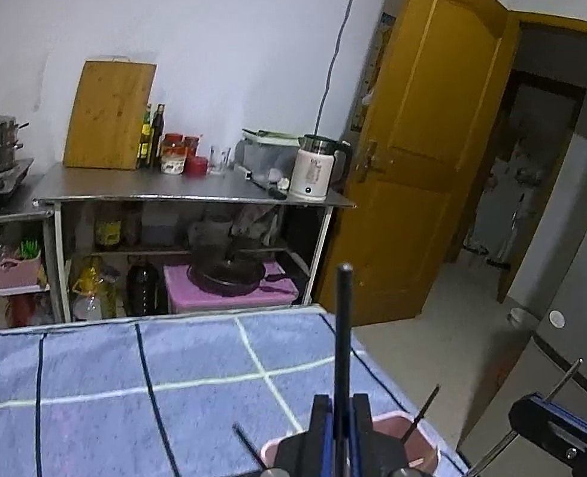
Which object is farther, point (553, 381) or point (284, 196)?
point (284, 196)

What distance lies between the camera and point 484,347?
203.0cm

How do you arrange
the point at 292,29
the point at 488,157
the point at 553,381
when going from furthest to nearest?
1. the point at 488,157
2. the point at 292,29
3. the point at 553,381

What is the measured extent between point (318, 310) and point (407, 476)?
2.077ft

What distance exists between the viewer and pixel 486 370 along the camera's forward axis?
5.879ft

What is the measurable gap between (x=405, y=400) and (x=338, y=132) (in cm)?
155.0

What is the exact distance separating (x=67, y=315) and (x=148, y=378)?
92.9 cm

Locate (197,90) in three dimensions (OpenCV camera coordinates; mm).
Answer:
(-417, -643, 1458)

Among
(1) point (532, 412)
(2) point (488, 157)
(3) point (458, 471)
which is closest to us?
(1) point (532, 412)

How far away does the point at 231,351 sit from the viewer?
53.9 cm

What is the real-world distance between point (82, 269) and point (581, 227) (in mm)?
3154

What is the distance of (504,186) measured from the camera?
3384 millimetres

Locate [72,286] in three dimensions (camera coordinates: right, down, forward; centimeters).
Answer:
(-90.0, 14.7, 129.3)

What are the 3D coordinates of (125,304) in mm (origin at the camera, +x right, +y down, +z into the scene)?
(-781, 270, 1560)

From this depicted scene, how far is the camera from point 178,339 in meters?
0.529

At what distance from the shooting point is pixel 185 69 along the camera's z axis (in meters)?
1.398

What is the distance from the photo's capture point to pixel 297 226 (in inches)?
68.69

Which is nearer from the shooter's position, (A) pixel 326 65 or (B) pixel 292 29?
(B) pixel 292 29

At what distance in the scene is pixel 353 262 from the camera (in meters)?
1.740

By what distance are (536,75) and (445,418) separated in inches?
113.87

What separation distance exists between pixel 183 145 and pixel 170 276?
1.778 ft

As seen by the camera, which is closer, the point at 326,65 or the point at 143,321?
the point at 143,321

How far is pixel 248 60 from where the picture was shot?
1.493m
